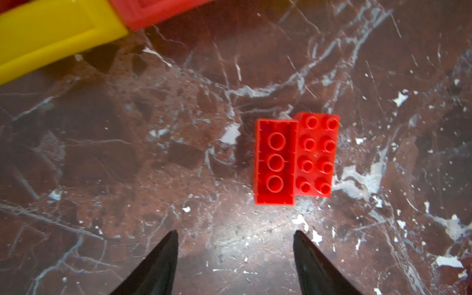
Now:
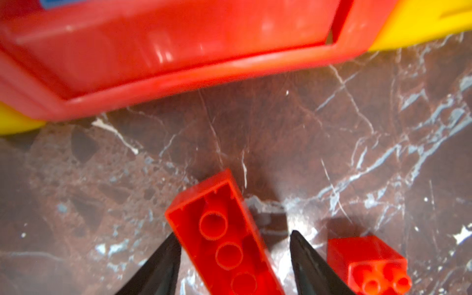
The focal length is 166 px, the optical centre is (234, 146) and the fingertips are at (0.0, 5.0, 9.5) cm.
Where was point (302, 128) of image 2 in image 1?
[272, 36]
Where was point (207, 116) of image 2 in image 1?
[211, 36]
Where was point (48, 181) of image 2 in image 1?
[119, 90]
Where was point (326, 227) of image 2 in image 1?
[298, 103]
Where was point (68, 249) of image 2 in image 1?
[133, 135]
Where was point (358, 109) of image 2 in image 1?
[306, 18]
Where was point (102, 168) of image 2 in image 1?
[150, 78]
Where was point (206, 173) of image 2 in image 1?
[213, 74]
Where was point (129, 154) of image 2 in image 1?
[166, 67]
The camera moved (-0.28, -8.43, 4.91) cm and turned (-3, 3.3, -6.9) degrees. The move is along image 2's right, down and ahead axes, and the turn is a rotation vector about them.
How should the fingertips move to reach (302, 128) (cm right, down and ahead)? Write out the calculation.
Match in image 1: (272, 36)
Lens distortion: small, but non-square pixels can throw off triangulation
Depth by eye: about 9.3 cm
Right of the camera = (x - centre x) * depth / focal length = (302 - 234) * 9.3 / 166 = 3.8 cm
Down from the camera = (y - centre y) * depth / focal length = (128 - 146) * 9.3 / 166 = -1.0 cm
Offset = (right, down, depth) - fingertips = (3.8, -1.0, 9.3) - (0.0, 5.0, 9.5) = (3.8, -6.0, -0.2) cm
If I closed now, would that point be between the fingertips? no
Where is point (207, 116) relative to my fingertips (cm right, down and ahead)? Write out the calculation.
Match in image 1: (211, 36)
Lens distortion: small, but non-square pixels can throw off triangulation
Depth by eye: about 9.0 cm
Right of the camera = (x - centre x) * depth / focal length = (207 - 234) * 9.0 / 166 = -1.5 cm
Down from the camera = (y - centre y) * depth / focal length = (116 - 146) * 9.0 / 166 = -1.6 cm
Offset = (right, down, depth) - fingertips = (-1.5, -1.6, 9.0) - (0.0, 5.0, 9.5) = (-1.5, -6.6, -0.5) cm
If I closed now, would that point be between the fingertips? no
